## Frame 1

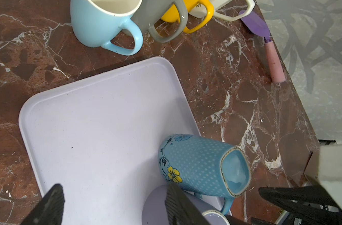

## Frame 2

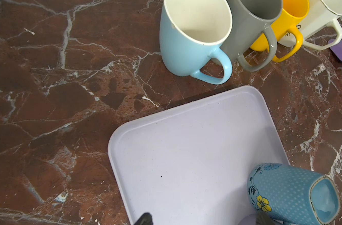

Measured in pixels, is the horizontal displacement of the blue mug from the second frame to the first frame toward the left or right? left
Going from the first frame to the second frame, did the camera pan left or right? left
